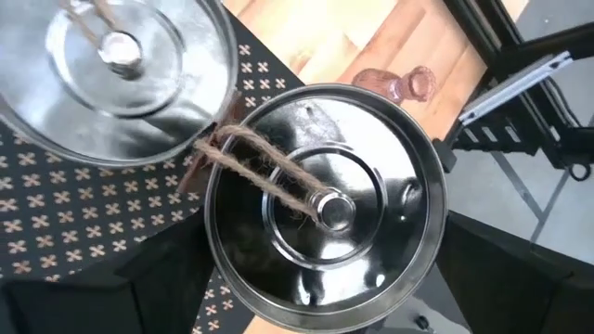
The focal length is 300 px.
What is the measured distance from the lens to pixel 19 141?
0.513 ft

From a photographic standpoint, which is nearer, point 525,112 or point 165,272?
point 165,272

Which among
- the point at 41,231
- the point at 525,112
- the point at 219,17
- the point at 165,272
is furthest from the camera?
the point at 525,112

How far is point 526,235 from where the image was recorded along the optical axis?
6.853 feet

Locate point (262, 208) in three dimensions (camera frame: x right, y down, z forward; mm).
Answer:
(-12, 12, 95)

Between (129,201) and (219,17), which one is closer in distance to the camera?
(219,17)

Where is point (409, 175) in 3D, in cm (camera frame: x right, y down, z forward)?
(3.7, 0.2, 10.1)

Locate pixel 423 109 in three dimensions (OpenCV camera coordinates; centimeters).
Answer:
(18.7, -9.0, 45.1)

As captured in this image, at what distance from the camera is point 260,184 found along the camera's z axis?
9.2 cm

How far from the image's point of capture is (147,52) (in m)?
0.103

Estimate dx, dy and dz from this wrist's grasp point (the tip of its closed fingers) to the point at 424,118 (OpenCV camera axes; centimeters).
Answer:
(17.9, -9.7, 34.3)

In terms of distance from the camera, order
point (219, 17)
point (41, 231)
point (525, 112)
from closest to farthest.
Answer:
point (219, 17) → point (41, 231) → point (525, 112)

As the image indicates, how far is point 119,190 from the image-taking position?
0.177 m

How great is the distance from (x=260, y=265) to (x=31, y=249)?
5.82 inches

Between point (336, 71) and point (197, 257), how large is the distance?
345 mm

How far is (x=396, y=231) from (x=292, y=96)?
57mm

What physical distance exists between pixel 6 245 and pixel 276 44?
297 millimetres

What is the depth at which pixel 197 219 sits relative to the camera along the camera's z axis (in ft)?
0.300

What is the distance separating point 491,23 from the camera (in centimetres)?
47.2

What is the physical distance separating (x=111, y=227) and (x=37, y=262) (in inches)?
1.52

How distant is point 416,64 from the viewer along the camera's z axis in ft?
1.440

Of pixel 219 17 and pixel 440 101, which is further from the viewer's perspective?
pixel 440 101

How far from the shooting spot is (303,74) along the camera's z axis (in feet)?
1.204

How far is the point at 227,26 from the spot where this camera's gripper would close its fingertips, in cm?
8.2

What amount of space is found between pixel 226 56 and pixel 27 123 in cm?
6.7

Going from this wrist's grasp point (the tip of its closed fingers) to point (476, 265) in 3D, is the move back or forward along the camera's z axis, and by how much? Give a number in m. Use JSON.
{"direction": "back", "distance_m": 0.029}

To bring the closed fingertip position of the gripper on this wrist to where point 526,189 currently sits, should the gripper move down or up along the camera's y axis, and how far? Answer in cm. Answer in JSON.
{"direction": "down", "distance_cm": 11.9}
